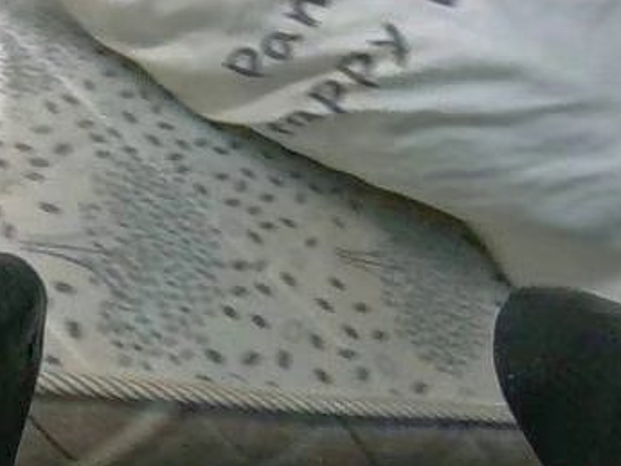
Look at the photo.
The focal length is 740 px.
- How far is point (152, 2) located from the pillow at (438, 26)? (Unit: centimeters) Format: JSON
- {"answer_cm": 13.7}
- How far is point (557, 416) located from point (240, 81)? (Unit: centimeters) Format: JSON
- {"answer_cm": 30.0}
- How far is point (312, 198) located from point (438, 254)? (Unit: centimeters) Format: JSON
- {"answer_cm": 8.3}
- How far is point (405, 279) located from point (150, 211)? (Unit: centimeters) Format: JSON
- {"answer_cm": 14.8}
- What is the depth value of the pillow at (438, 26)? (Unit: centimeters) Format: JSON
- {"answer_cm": 34.1}
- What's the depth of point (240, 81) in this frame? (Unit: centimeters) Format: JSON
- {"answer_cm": 36.8}
